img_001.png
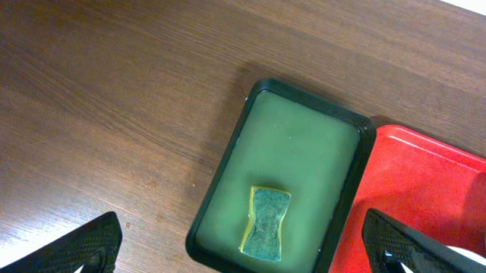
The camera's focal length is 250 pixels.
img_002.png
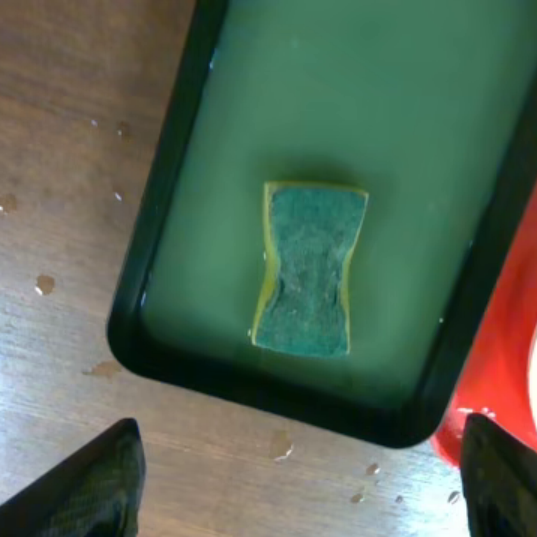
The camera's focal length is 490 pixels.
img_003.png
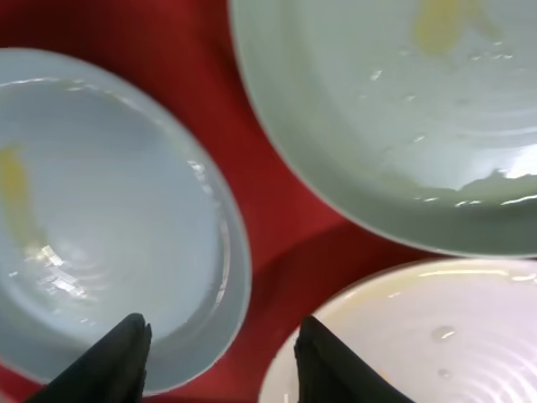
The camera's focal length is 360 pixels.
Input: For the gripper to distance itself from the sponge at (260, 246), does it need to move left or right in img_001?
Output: Left
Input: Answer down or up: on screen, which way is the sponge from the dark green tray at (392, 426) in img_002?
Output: Up
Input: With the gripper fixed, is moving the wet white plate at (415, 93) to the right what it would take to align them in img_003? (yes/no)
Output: No
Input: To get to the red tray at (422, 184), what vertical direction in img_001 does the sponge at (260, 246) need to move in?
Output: Up
